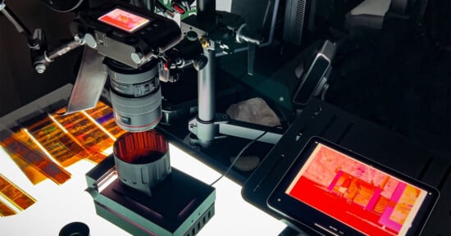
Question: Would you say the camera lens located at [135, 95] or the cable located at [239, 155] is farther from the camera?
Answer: the cable

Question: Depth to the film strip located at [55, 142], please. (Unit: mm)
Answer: 1518mm

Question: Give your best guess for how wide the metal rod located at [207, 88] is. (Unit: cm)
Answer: 3.2cm

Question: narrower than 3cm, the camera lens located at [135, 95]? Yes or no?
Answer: no

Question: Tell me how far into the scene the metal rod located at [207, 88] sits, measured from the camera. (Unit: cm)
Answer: 147.7cm

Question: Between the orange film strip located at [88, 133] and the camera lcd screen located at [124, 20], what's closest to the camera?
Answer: the camera lcd screen

